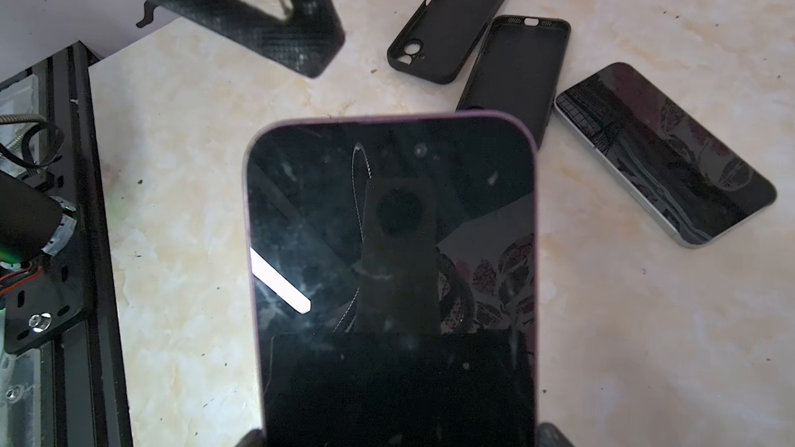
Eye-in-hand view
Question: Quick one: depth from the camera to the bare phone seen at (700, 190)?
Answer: 23.1 cm, roughly.

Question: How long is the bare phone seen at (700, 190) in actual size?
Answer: It comes to about 14.4 cm.

